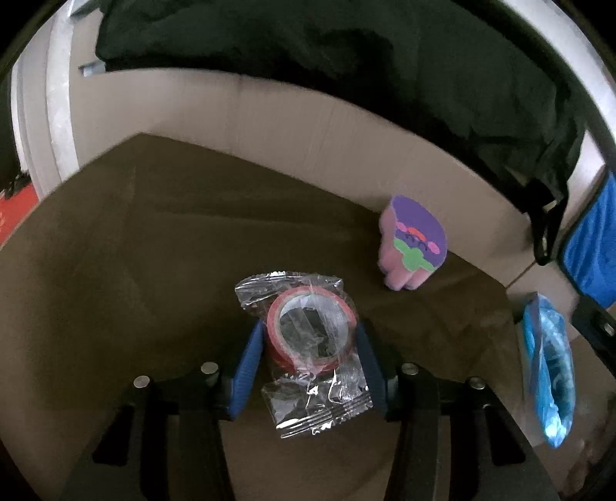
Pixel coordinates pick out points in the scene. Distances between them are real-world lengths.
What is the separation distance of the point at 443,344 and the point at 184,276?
0.676ft

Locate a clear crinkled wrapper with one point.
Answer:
(312,335)

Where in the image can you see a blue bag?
(549,366)

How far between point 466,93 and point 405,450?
24.0 centimetres

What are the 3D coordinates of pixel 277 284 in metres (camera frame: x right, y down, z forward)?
(-0.020, 0.016, 0.151)

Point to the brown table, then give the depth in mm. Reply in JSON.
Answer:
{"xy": [116, 270], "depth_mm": 125}

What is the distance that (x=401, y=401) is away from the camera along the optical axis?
0.065 m

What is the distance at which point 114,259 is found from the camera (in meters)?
0.129

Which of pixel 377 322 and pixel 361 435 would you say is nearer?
pixel 361 435

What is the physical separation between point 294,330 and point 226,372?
5.6cm

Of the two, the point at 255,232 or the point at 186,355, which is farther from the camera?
the point at 255,232

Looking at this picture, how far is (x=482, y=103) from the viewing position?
0.432 feet

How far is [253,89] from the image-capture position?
195 millimetres

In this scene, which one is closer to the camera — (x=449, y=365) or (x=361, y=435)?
(x=361, y=435)

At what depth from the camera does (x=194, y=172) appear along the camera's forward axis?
21.3 cm

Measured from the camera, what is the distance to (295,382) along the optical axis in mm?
116

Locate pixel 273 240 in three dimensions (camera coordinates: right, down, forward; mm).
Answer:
(-27, -15, 186)

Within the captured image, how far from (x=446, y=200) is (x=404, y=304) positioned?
0.427ft

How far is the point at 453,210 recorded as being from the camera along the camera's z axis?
8.92 inches

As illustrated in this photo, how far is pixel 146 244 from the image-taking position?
0.480 feet
